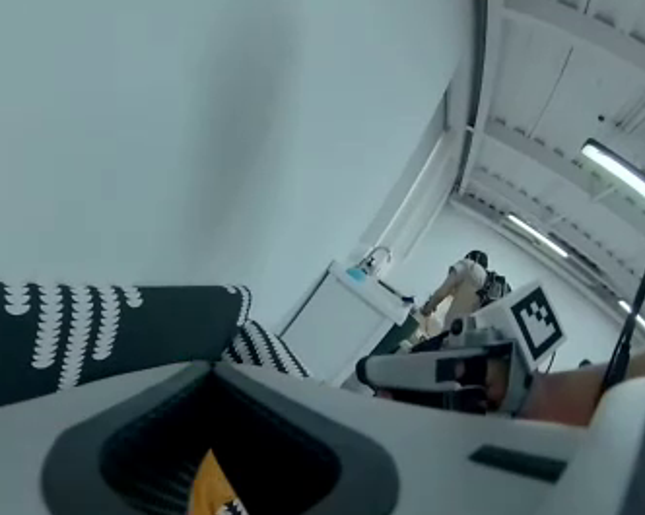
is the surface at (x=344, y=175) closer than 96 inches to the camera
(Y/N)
Y
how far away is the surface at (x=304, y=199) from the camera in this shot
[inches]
Its depth is about 43.7 inches.
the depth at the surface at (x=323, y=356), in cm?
164.9 centimeters, roughly.
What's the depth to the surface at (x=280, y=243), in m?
1.148 meters from the camera.
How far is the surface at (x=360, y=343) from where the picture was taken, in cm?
About 162.1 centimeters.
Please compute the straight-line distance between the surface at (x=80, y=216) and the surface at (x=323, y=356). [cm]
They're about 145.5 centimeters apart.
